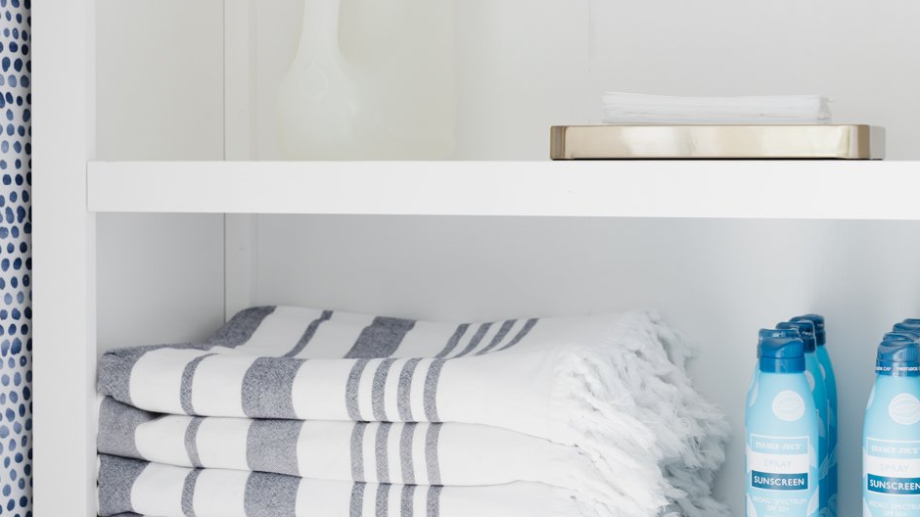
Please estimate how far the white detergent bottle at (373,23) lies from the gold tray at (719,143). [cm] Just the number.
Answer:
29
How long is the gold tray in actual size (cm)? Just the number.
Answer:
23
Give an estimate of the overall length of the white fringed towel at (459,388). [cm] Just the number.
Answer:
47
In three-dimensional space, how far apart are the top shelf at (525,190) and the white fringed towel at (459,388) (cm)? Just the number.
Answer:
15
